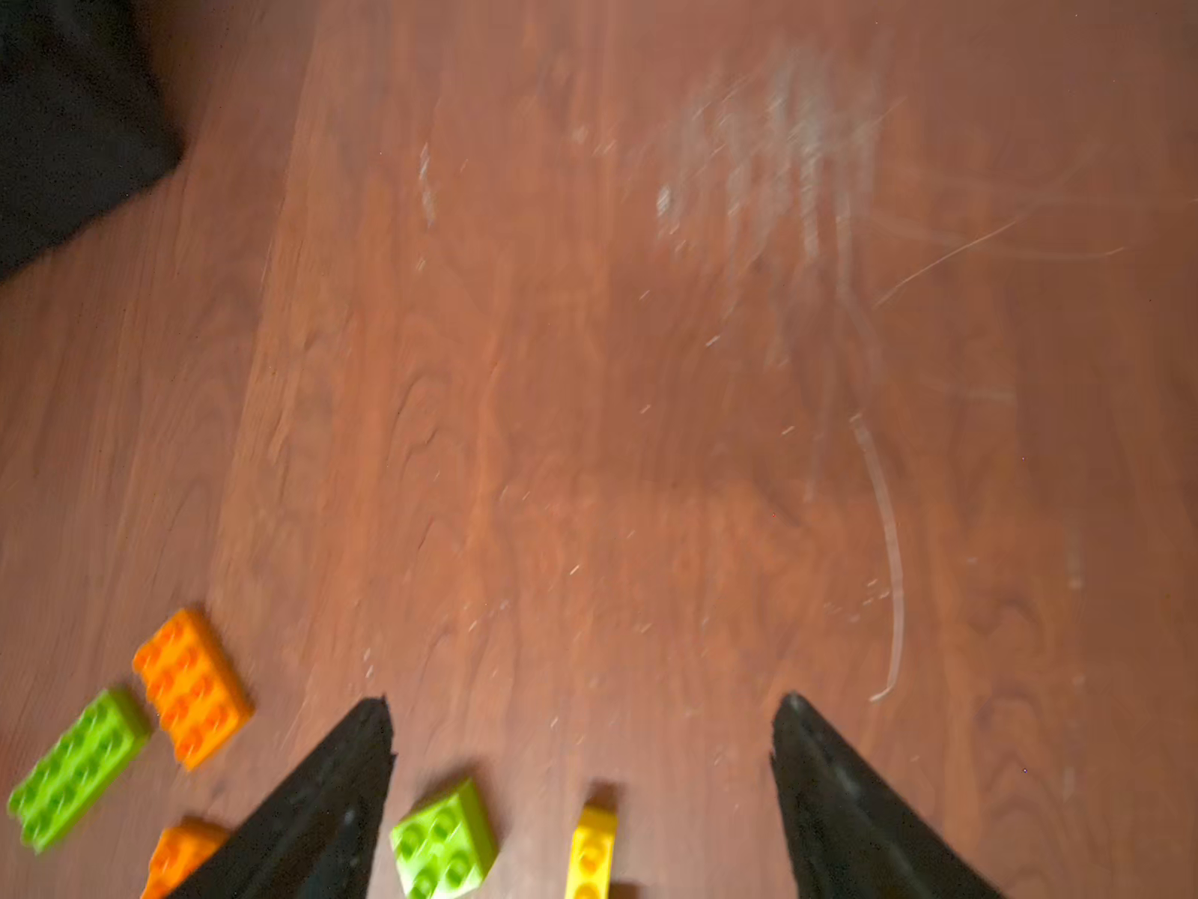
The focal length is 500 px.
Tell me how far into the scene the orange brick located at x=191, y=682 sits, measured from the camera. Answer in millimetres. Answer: 248 mm.
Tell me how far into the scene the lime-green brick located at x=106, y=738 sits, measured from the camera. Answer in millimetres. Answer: 251 mm.
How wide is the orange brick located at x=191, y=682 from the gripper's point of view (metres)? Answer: 0.040 m.
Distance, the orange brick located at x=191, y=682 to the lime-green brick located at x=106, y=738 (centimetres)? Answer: 5.3 cm.
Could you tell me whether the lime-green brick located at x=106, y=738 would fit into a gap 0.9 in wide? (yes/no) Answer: No.
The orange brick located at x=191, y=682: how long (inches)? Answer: 2.5 in.
